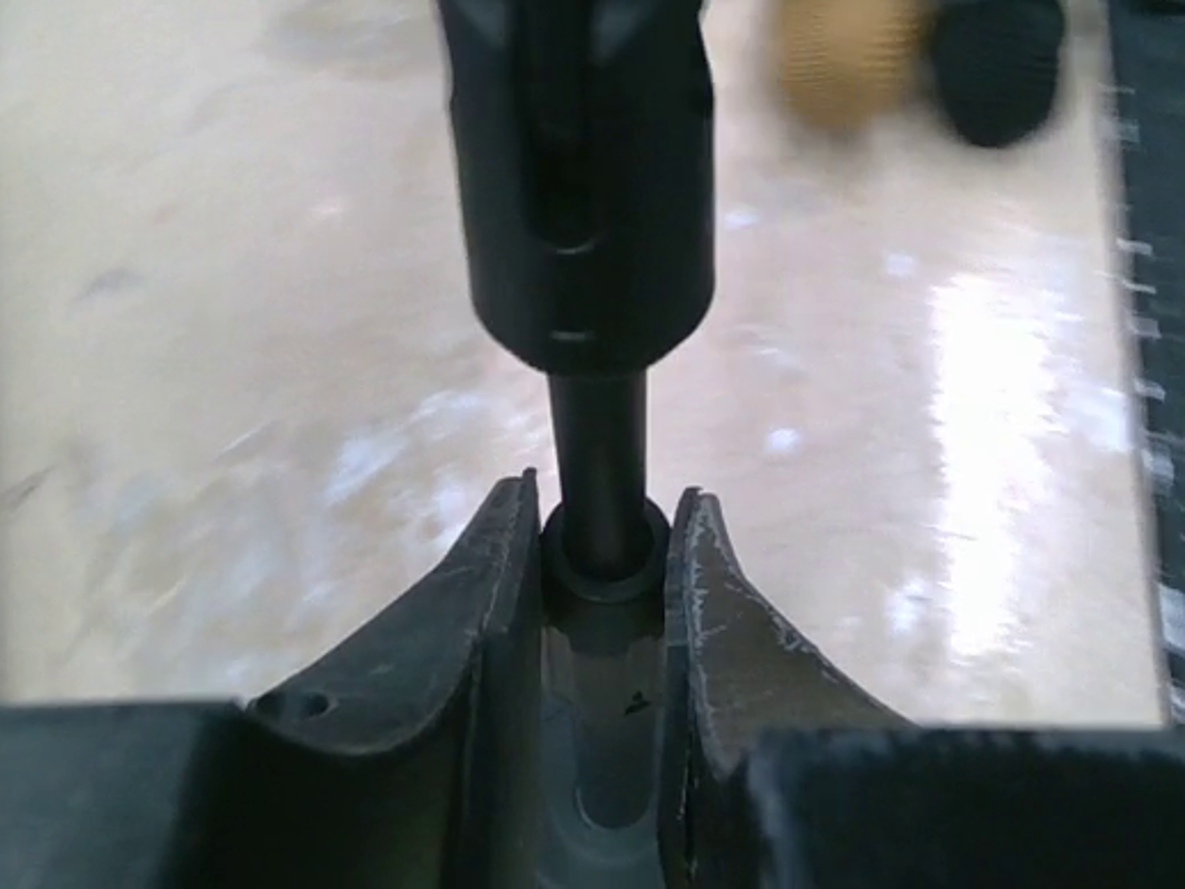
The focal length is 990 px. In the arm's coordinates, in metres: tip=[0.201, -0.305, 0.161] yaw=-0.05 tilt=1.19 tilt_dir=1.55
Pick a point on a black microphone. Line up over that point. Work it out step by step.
Black microphone: pixel (1002, 19)
Going straight down, the gripper lands at: (610, 509)
Error right in the picture ~ 0.103 m
Error up in the picture ~ 0.166 m
Picture right, in the arm's axes = (cos(yaw), sin(yaw)) = (cos(-0.05), sin(-0.05)) = (0.999, -0.050)
Picture up, in the arm's axes = (-sin(yaw), cos(yaw)) = (0.050, 0.999)
Move = error right * picture right + error up * picture up = 0.103 * (0.999, -0.050) + 0.166 * (0.050, 0.999) = (0.111, 0.161) m
Goal = tip + move = (0.201, -0.305) + (0.111, 0.161) = (0.312, -0.144) m
Distance to move = sqrt(0.111**2 + 0.161**2) = 0.196 m
Lined up to begin with (within 0.02 m)? 0.196 >= 0.02, so no
